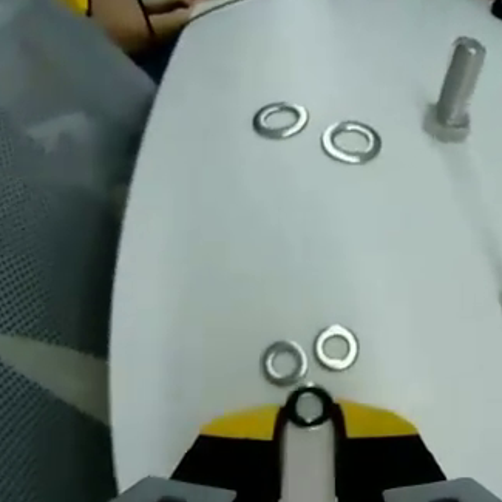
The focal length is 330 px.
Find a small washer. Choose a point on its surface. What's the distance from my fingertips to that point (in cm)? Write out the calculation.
Where the fingertips would meet: at (306, 411), depth ≈ 12.5 cm
Small washer: at (335, 363), depth ≈ 13.1 cm
Ahead = object depth − fingertip depth = 13.1 − 12.5 = 0.6 cm
Right of the fingertips ≈ 1.2 cm
Down from the fingertips ≈ -1.9 cm
Total distance = √(ahead² + right² + down²) = √(0.6² + 1.2² + (-1.9)²) = 2.3 cm
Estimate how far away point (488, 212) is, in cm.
15.9
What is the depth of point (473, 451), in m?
0.11
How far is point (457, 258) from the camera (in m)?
0.15
